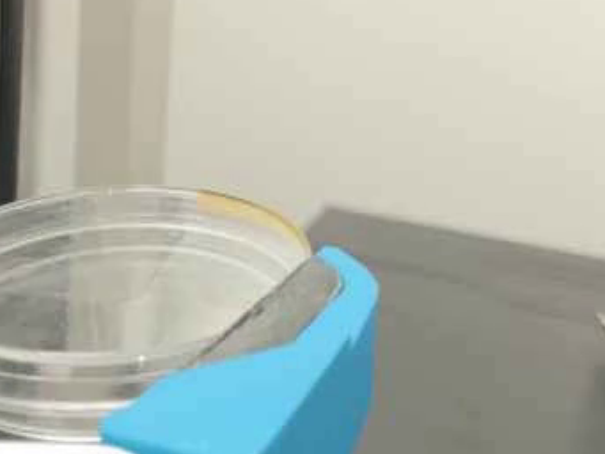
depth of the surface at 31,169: 1182 mm.
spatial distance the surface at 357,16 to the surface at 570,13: 255 mm.
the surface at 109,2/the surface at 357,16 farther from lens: The surface at 357,16.
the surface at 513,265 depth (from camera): 720 mm.
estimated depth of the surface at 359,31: 987 mm.
